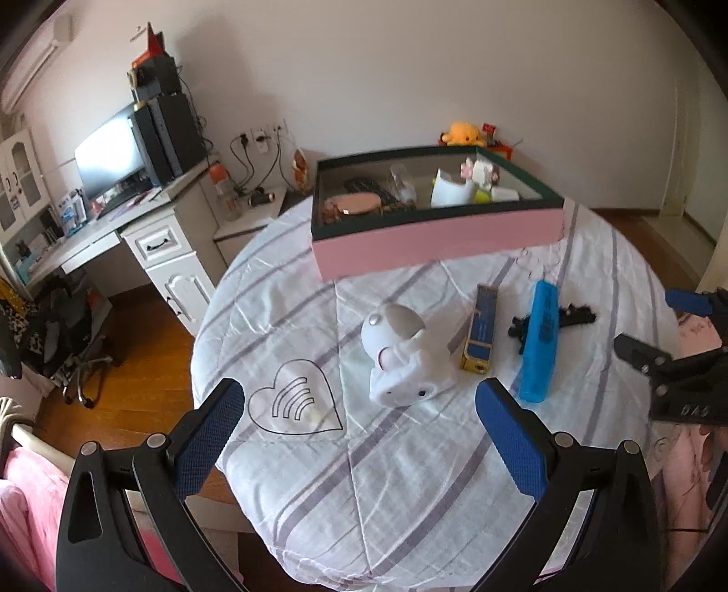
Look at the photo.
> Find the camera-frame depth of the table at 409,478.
The table at 409,478 is at a depth of 5.3 inches.
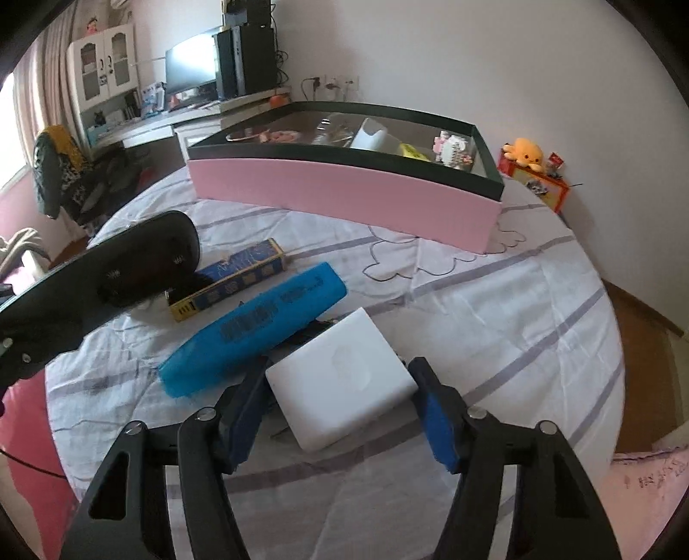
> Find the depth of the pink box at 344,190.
The pink box at 344,190 is at a depth of 7.2 inches.
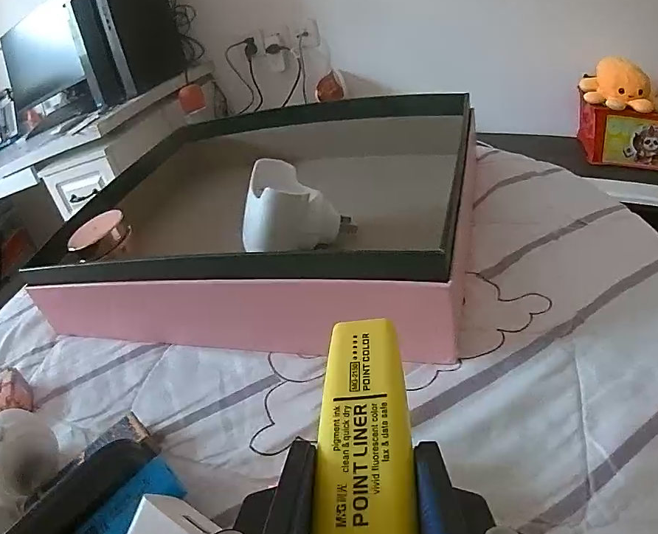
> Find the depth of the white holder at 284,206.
The white holder at 284,206 is at a depth of 9.7 inches.
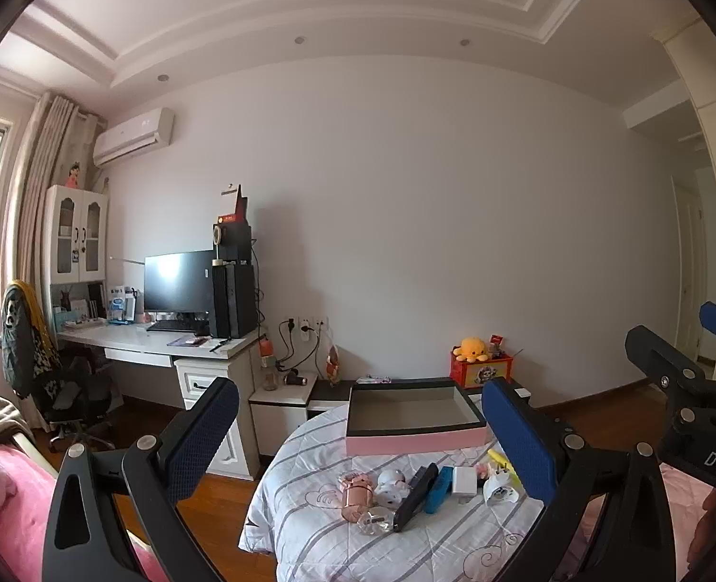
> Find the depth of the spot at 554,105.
The spot at 554,105 is at a depth of 61.1 inches.
